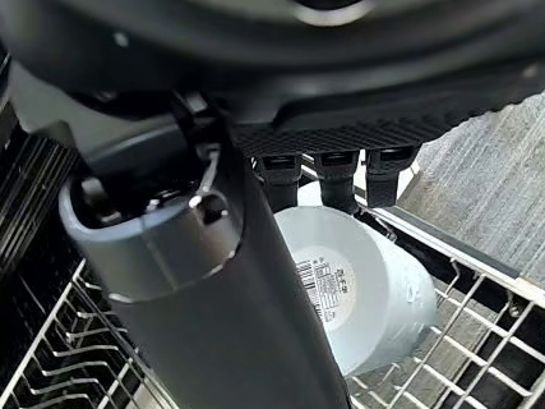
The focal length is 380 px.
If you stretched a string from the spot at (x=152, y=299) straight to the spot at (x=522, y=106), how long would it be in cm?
81.3 cm
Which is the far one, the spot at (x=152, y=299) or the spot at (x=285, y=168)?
the spot at (x=285, y=168)
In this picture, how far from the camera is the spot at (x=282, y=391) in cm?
6.3 cm
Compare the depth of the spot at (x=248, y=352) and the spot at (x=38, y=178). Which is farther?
the spot at (x=38, y=178)
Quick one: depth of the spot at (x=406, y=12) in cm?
4.2 cm
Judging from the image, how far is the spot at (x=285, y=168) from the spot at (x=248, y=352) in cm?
9.6 cm
